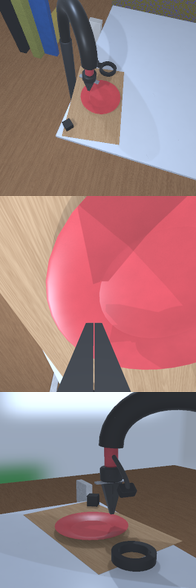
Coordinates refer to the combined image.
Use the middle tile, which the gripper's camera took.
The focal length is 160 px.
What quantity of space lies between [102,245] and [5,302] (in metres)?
1.336

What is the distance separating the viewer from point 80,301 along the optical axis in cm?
15.9

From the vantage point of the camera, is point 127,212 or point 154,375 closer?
point 127,212

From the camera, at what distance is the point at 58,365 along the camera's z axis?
0.798 ft

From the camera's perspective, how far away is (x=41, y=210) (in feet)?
0.397

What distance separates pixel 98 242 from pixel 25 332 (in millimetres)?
1524

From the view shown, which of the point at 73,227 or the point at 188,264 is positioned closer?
the point at 73,227

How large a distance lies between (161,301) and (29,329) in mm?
159

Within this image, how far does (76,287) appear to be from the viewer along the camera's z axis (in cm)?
14.8

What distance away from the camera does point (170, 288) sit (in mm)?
158

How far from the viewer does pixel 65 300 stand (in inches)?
6.04

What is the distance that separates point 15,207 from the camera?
0.393ft

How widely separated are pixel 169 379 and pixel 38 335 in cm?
23.0

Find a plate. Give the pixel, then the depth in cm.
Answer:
(144, 277), 15.1 cm

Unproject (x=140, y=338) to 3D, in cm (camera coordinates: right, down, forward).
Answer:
(5.4, 5.6, 20.1)

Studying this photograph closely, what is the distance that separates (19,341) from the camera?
59.73 inches

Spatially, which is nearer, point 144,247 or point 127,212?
point 127,212

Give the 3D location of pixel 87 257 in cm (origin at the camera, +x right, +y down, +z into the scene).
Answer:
(-0.8, -3.0, 13.1)
